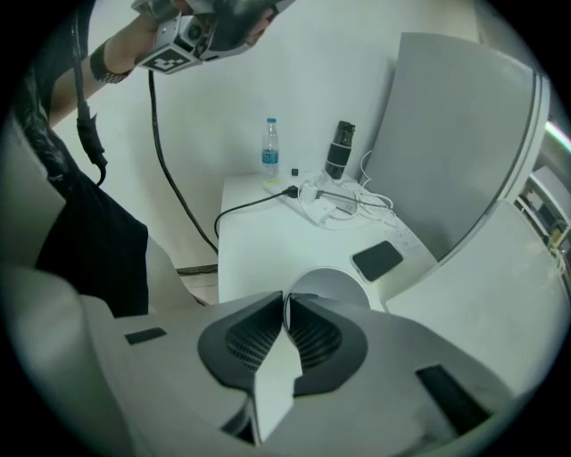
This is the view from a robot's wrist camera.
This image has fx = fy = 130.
the white cup at <328, 286> to the spot at <166, 202> straight line (metres): 0.732
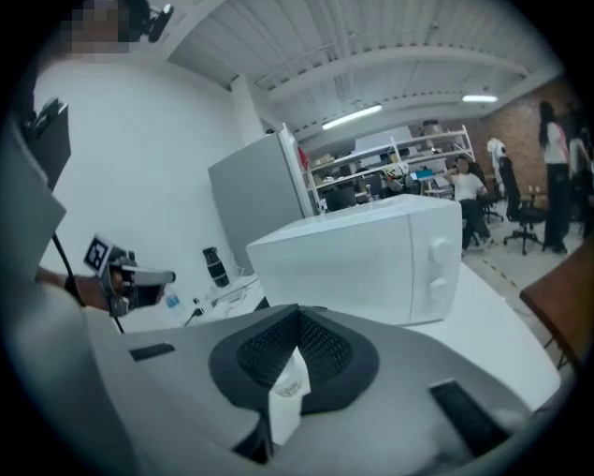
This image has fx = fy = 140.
the spot at <278, 251> to the spot at <310, 151> straight line (metres): 3.365
